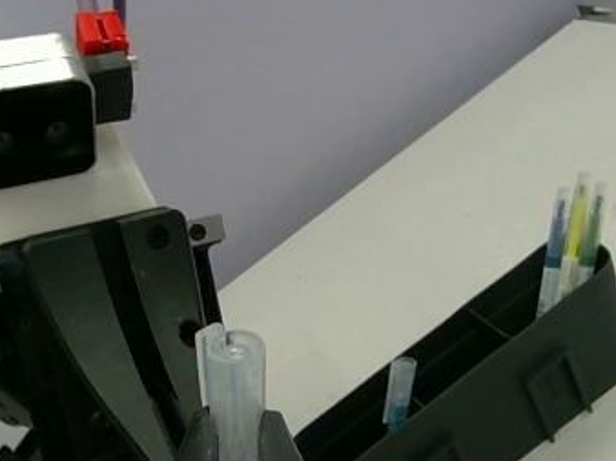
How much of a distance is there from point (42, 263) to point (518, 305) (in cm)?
36.1

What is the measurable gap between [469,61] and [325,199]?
0.247 metres

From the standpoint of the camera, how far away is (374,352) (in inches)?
24.95

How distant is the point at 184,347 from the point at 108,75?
90 mm

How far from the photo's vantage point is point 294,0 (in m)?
0.814

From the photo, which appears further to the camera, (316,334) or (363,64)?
(363,64)

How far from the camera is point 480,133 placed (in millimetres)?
830

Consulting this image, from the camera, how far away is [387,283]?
702 mm

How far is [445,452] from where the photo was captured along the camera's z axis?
444 millimetres

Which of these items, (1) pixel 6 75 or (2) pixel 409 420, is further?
(2) pixel 409 420

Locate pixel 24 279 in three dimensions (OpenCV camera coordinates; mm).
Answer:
(-87, 15, 214)

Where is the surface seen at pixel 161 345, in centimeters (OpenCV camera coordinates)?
(-4.4, 3.4, 21.1)

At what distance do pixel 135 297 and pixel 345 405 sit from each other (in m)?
0.276

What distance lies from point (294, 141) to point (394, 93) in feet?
0.458

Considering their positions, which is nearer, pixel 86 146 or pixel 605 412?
pixel 86 146

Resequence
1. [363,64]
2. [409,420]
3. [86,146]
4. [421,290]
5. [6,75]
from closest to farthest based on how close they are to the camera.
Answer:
[6,75]
[86,146]
[409,420]
[421,290]
[363,64]

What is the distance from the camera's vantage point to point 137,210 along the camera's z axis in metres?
0.242

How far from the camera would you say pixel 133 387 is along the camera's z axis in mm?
200

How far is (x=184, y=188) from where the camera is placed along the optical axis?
2.706ft

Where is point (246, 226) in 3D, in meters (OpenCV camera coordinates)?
(-0.075, -0.003, 0.873)

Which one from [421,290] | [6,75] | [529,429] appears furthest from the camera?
[421,290]

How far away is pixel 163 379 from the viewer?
0.209 meters

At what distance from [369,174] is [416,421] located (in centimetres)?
53.1
